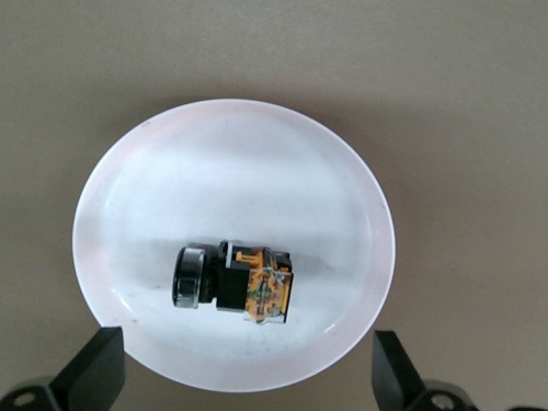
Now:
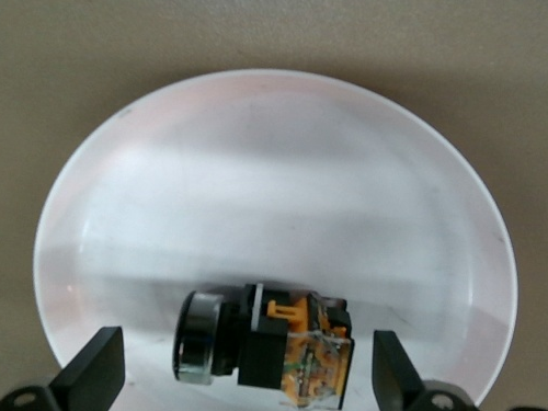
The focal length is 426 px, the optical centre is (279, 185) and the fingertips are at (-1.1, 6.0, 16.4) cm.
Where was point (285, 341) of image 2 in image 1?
[248, 275]
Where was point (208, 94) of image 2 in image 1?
[198, 113]
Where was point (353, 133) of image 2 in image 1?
[293, 140]
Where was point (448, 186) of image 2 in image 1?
[353, 175]
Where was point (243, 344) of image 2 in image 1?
[220, 277]
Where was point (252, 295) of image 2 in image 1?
[226, 248]
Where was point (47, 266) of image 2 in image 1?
[80, 232]
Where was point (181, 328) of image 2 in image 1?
[178, 270]
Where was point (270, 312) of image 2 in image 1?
[238, 258]
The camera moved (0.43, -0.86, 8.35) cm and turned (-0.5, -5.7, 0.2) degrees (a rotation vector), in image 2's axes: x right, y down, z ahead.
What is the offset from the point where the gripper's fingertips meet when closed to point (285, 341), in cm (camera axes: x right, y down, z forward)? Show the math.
In image 1: (248, 275)
Lens distortion: small
Corrected for the turn = (248, 275) rotated by (0.5, 5.7, -0.2) degrees = (291, 271)
Disparity in y = 271 - 341 = -70 px
Pixels from centre = 271 - 185 = 86 px
Depth = (focal length · move down - pixels from centre · move ahead) / disparity = (426 · (-0.86) - 86 · 8.35) / (-70) = (-366.36 - 718.1) / (-70) = -1084.46 / (-70) = 15.5 cm
Right of the camera = (x - centre x) · depth / focal length = (285 - 279) · 15.5 / 426 = 0.2 cm
Down from the camera = (y - centre y) · depth / focal length = (341 - 185) · 15.5 / 426 = 5.7 cm
Offset = (right, down, depth) - fingertips = (0.2, 5.7, 15.5) - (-1.1, 6.0, 16.4) = (1.3, -0.3, -0.9) cm
Between the fingers? yes
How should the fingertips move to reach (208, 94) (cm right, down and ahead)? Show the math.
In image 1: (198, 113)
Lens distortion: small
Corrected for the turn = (198, 113) rotated by (0.5, 5.7, -0.2) degrees = (241, 110)
Disparity in x = 241 - 208 = 33 px
Pixels from centre = 241 - 279 = -38 px
Depth = (focal length · move right - pixels from centre · move ahead) / disparity = (426 · 0.43 - (-38) · 8.35) / 33 = (183.18 - (-317.3)) / 33 = 500.48 / 33 = 15.2 cm
Right of the camera = (x - centre x) · depth / focal length = (208 - 279) · 15.2 / 426 = -2.5 cm
Down from the camera = (y - centre y) · depth / focal length = (94 - 185) · 15.2 / 426 = -3.2 cm
Offset = (right, down, depth) - fingertips = (-2.5, -3.2, 15.2) - (-1.1, 6.0, 16.4) = (-1.4, -9.2, -1.2) cm
Between the fingers? no
